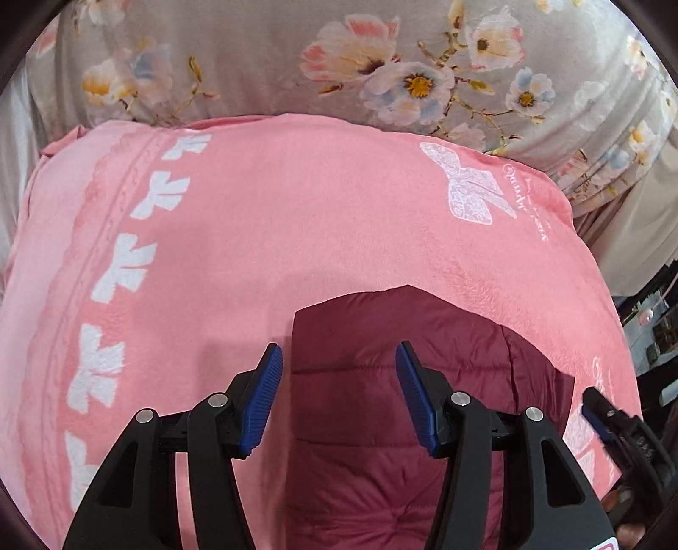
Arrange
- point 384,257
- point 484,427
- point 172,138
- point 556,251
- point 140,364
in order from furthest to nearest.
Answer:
point 556,251
point 172,138
point 384,257
point 140,364
point 484,427

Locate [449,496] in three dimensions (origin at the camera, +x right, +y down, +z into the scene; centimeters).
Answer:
(2.5, 4.8, 4.1)

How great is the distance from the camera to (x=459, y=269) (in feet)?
1.21

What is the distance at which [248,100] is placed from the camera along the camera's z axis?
1.424 feet

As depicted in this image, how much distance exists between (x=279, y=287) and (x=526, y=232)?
20.96 inches

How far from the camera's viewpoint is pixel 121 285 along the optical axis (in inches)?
10.08

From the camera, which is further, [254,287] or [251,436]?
[254,287]

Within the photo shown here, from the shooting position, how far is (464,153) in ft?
1.90

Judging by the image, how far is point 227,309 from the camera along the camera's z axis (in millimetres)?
275

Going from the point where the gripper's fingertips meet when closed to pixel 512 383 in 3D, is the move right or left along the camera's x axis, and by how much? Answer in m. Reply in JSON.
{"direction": "right", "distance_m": 0.142}

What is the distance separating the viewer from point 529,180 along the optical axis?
59.1 cm

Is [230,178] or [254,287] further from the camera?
[230,178]

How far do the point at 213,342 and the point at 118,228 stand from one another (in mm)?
270

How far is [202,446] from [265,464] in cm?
18.8

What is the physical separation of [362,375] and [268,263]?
0.664ft

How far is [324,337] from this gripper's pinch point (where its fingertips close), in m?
0.07

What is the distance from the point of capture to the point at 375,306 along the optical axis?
197 mm

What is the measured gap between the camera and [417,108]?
49.6 centimetres

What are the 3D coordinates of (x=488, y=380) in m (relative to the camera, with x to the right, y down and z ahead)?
(0.116, 0.076, 0.172)

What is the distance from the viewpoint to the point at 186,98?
0.39 meters

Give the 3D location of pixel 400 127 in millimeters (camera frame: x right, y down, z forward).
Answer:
(147, -387, 553)

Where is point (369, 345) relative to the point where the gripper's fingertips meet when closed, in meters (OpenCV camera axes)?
(0.020, 0.008, 0.052)

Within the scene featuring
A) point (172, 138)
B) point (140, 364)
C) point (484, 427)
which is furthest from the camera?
point (172, 138)

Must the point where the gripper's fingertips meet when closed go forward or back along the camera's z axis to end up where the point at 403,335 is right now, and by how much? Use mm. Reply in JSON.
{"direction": "forward", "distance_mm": 53}

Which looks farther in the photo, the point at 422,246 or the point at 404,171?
the point at 404,171

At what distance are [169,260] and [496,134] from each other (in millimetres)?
789

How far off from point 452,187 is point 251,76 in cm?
46.9
